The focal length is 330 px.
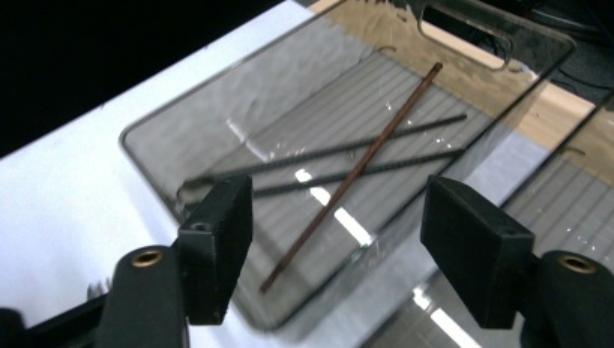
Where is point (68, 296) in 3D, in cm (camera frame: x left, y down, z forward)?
(16.9, 8.6, 22.9)

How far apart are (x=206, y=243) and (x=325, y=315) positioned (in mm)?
155

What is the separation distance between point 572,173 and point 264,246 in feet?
0.77

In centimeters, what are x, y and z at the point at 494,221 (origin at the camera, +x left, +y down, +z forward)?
(-4.2, 1.1, 7.3)

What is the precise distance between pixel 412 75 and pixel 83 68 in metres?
0.34

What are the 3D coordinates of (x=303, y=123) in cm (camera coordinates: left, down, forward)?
(0.3, -4.5, 28.9)

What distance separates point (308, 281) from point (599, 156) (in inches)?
8.95

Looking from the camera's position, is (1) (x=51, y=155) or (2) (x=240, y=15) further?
(2) (x=240, y=15)

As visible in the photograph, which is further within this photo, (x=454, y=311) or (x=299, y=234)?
(x=299, y=234)

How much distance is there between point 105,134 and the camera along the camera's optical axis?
1.012 ft

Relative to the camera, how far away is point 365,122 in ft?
0.93

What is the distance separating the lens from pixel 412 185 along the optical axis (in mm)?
246

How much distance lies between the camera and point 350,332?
0.20 m

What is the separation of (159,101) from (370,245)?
270 mm

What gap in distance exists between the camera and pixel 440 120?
27.4 cm

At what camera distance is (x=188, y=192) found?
0.26 meters

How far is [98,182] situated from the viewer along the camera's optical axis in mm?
279

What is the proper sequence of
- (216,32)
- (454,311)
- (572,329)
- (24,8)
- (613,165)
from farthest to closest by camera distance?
(216,32)
(24,8)
(613,165)
(454,311)
(572,329)

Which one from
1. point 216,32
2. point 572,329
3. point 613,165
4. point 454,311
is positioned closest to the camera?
point 572,329

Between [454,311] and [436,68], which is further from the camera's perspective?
[436,68]

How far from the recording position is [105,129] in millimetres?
312

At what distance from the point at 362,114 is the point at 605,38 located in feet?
4.73

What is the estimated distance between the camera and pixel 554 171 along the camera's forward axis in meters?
0.24
